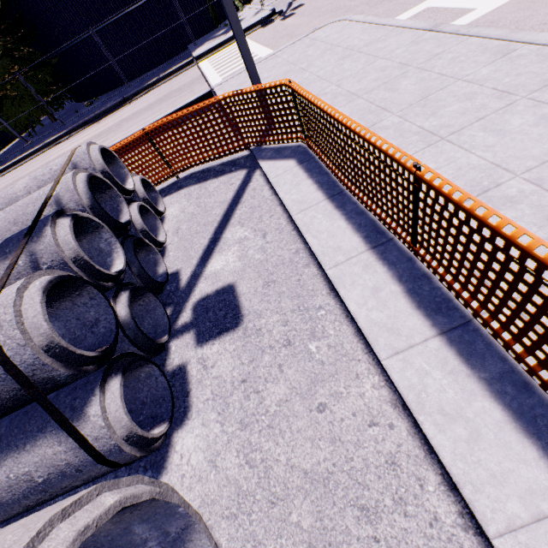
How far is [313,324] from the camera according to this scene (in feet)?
10.5

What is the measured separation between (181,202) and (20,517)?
535 centimetres

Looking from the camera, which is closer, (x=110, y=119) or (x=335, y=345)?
(x=335, y=345)

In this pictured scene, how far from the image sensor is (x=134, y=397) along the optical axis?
3314 millimetres

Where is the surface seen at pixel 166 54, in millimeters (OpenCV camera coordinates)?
(-7329, -14979, 18688)

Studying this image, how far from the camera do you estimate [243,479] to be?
8.29ft

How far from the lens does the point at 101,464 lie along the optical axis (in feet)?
8.13

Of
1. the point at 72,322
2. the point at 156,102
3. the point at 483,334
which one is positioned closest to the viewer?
the point at 483,334

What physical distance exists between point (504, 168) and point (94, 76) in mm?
25660

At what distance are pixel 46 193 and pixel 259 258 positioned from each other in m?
2.97

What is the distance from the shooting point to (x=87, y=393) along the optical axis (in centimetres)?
252

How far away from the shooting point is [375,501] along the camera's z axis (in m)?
2.12

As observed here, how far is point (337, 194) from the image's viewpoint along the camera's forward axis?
4.17 m

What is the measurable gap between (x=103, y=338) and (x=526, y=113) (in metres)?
6.08

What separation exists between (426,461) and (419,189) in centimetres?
225

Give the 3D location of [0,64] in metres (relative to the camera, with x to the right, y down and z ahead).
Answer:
(-17.55, -13.43, 17.58)

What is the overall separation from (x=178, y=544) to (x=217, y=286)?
278 cm

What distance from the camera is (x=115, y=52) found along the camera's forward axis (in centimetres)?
1816

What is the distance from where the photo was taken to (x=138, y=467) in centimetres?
294

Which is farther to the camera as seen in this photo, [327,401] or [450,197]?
[327,401]

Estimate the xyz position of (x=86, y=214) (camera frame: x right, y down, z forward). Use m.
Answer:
(-2.29, -0.73, 3.35)

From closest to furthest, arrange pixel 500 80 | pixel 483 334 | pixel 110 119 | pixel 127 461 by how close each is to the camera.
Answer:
1. pixel 483 334
2. pixel 127 461
3. pixel 500 80
4. pixel 110 119

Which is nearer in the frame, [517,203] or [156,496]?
[156,496]
